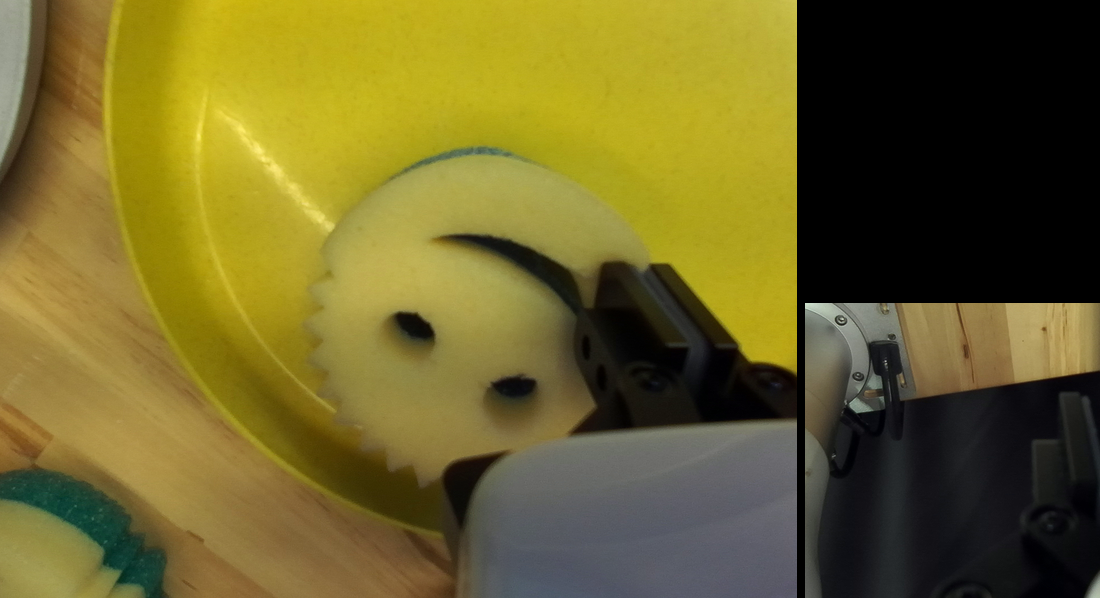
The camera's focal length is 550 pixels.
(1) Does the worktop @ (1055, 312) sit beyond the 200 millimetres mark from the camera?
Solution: Yep.
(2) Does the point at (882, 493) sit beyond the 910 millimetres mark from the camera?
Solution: Nope.
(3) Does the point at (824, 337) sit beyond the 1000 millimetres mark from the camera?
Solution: Nope.
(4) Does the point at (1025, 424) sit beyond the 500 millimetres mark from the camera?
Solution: Yep.
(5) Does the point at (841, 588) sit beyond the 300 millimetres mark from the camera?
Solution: Yep.
